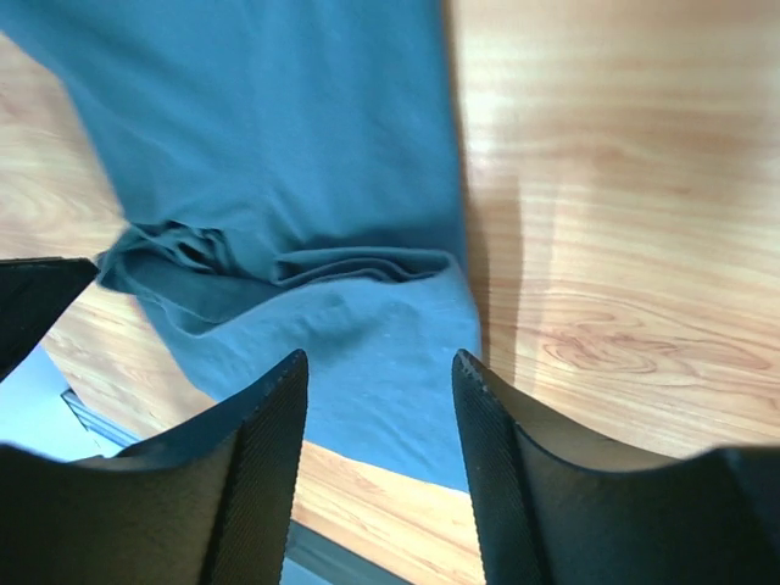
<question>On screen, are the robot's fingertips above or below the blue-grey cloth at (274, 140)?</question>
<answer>Below.</answer>
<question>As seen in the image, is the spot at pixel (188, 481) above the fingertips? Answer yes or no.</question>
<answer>No.</answer>
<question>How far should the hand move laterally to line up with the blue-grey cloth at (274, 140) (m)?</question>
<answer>Left 0.049 meters.</answer>
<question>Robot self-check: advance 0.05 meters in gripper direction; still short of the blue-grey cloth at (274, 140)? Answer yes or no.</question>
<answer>Yes.</answer>
